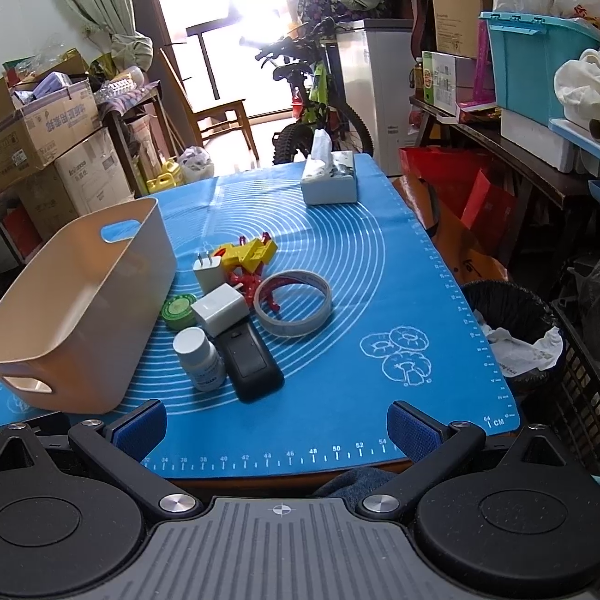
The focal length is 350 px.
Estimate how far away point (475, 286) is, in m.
0.630
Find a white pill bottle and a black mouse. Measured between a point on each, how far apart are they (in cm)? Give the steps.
White pill bottle: at (197, 353), depth ≈ 30.4 cm
Black mouse: at (251, 365), depth ≈ 32.7 cm
Gap across the image ≈ 4.9 cm
Depth gap = 32.7 - 30.4 = 2.3 cm
Straight-line distance = √(gap across the image² + depth gap²) = √(4.9² + 2.3²) = 5.4 cm
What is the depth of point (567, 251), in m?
0.610
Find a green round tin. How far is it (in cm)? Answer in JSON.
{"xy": [180, 312], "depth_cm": 40.8}
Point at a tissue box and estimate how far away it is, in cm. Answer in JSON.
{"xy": [330, 183], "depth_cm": 53.0}
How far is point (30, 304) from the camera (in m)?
0.400
